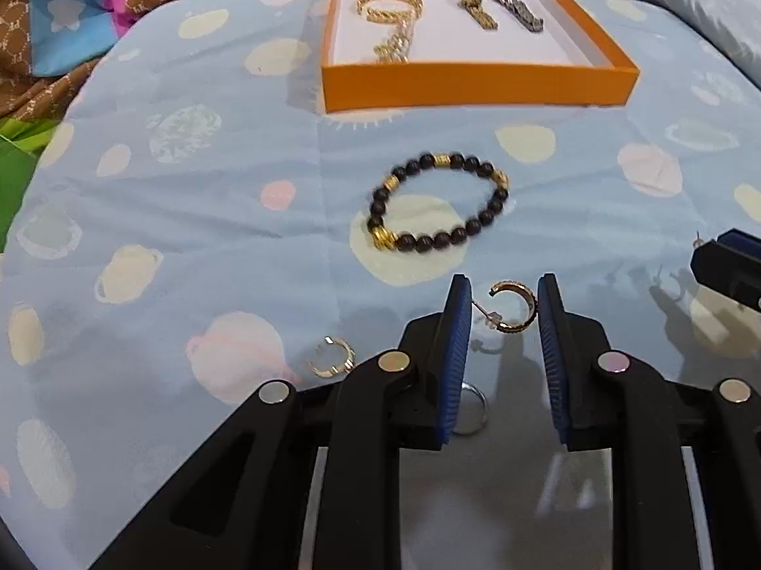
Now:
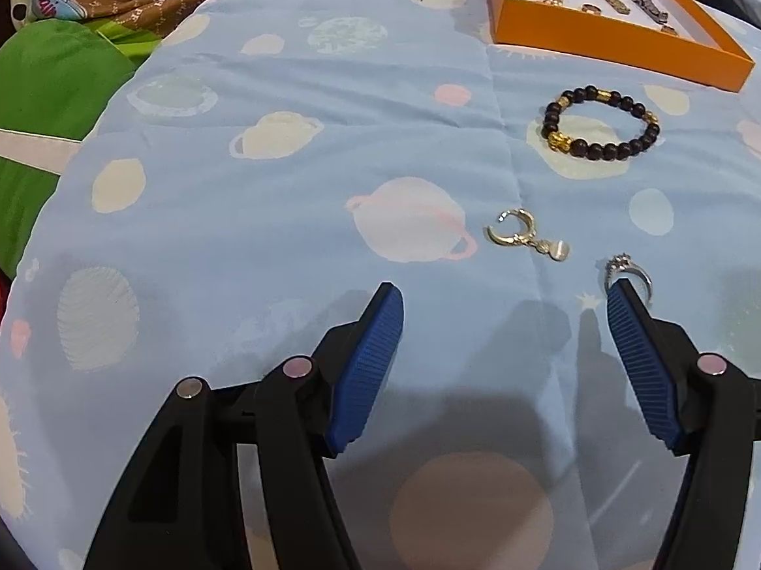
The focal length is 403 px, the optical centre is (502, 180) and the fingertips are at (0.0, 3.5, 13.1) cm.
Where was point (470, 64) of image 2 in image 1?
[298, 149]
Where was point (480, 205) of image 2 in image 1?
[300, 335]
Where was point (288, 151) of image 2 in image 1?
[137, 291]
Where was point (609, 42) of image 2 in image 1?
[456, 86]
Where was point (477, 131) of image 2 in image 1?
[299, 240]
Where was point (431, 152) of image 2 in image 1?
[253, 277]
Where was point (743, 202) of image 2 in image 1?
[616, 267]
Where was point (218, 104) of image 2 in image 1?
[82, 240]
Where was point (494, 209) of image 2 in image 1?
[313, 338]
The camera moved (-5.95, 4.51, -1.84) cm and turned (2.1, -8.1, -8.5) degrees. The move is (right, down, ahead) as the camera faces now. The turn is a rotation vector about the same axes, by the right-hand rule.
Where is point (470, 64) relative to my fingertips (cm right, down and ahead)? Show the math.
In image 1: (298, 149)
Lens distortion: too large to triangulate
Depth by eye ≈ 23.0 cm
Right of the camera ≈ -1.8 cm
Down from the camera ≈ -6.9 cm
Offset = (right, down, depth) - fingertips = (-1.8, -6.9, 23.0) - (0.0, 3.5, 13.1) = (-1.8, -10.4, 9.9) cm
Would closing now pinch that exact spot? no
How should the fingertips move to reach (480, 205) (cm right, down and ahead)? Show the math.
In image 1: (300, 335)
Lens distortion: too large to triangulate
Depth by eye ≈ 16.3 cm
Right of the camera = (x - centre x) * depth / focal length = (480 - 502) * 16.3 / 403 = -0.9 cm
Down from the camera = (y - centre y) * depth / focal length = (205 - 180) * 16.3 / 403 = 1.0 cm
Offset = (right, down, depth) - fingertips = (-0.9, 1.0, 16.3) - (0.0, 3.5, 13.1) = (-0.9, -2.5, 3.2) cm
Would closing now pinch that exact spot? no
